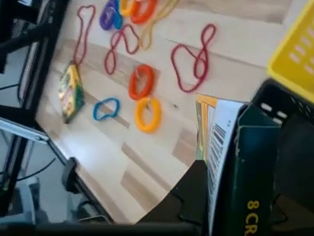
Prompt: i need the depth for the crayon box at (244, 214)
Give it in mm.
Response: 52 millimeters

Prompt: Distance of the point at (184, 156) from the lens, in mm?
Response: 310 millimeters

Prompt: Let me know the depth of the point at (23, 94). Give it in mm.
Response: 733 millimeters

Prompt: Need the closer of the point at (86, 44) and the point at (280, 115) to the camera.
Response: The point at (280, 115)

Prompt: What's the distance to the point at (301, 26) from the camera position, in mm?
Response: 173 millimeters

